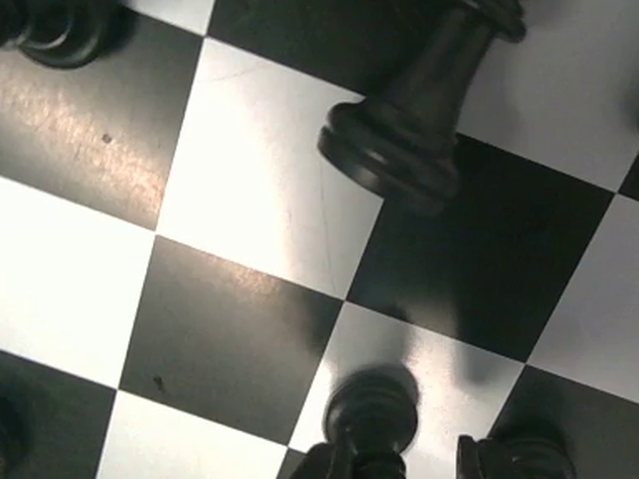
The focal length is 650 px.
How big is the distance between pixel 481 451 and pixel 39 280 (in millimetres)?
76

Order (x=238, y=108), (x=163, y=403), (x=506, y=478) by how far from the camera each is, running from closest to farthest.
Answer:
(x=506, y=478), (x=238, y=108), (x=163, y=403)

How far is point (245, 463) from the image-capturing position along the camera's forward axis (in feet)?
0.392

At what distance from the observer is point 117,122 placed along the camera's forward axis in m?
0.099

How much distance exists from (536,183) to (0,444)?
4.02 inches

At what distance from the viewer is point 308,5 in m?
0.089

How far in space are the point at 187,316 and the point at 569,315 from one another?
62 mm

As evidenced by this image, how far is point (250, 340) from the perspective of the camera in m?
0.110

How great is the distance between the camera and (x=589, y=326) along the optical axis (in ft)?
0.327

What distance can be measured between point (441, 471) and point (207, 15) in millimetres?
84

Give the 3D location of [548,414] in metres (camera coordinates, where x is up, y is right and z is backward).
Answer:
(-0.030, 0.039, -0.107)

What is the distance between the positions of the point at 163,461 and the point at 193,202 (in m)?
0.051

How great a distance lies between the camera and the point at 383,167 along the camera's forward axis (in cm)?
7.7

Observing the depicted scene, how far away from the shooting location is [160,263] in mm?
107

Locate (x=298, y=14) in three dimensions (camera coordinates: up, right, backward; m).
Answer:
(0.031, -0.003, -0.090)

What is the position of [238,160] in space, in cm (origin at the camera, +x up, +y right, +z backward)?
(1.2, -1.2, -9.8)

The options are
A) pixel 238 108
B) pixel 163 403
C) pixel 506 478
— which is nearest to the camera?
pixel 506 478

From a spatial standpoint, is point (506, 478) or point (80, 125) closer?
point (506, 478)

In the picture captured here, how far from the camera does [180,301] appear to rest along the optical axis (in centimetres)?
10.9

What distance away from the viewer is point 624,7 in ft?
0.270

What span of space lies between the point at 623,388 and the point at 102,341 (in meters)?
0.088

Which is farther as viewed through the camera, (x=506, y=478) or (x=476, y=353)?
(x=476, y=353)

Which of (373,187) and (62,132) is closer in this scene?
(373,187)
